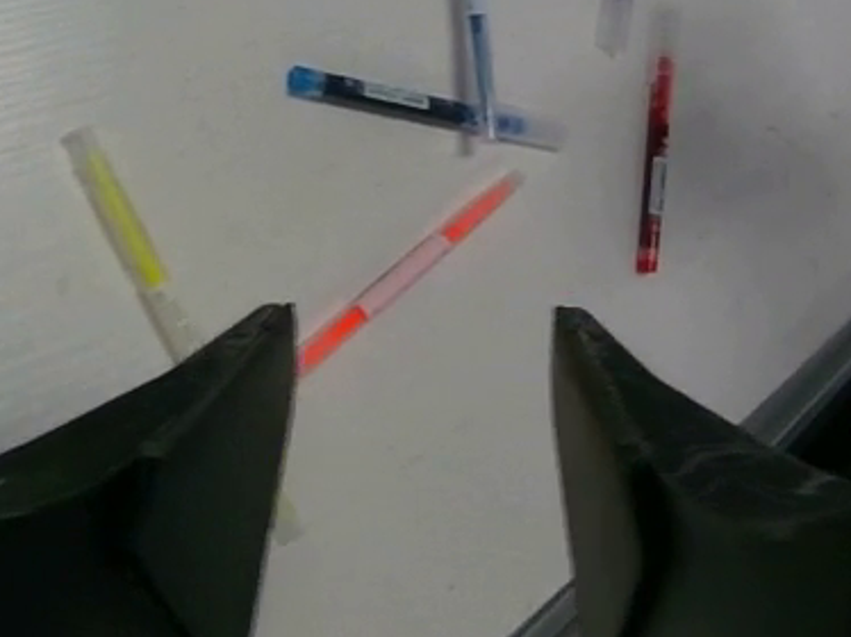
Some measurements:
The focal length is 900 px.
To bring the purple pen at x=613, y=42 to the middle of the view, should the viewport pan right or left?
Right.
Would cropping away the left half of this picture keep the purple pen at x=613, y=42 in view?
Yes.
